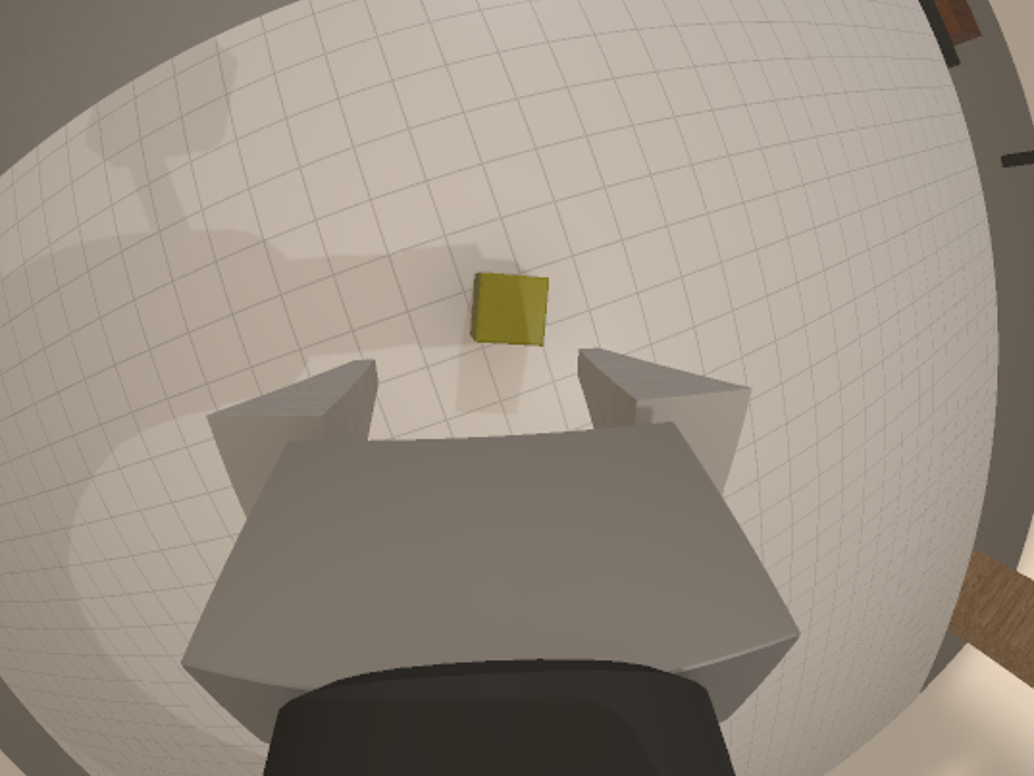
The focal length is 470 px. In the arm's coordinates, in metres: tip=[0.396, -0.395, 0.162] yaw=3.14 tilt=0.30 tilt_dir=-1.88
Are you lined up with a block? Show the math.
Block: at (509, 309)
Where the gripper would land: (462, 340)
Offset right in the image ≈ 0.019 m
Offset up in the image ≈ 0.017 m
Image right, in the arm's axes = (cos(yaw), sin(yaw)) = (cos(3.14), sin(3.14)) = (-1.000, 0.002)
Image up, in the arm's axes = (-sin(yaw), cos(yaw)) = (-0.002, -1.000)
Move = offset right × image right + offset up × image up = 0.019 × (-1.000, 0.002) + 0.017 × (-0.002, -1.000) = (-0.019, -0.017) m
New position = tip + move = (0.396, -0.395) + (-0.019, -0.017) = (0.377, -0.412) m
Length of the move = √((-0.019)² + (-0.017)²) = 0.025 m
Lined up (within 0.02 m)? 0.025 ≥ 0.02, so no
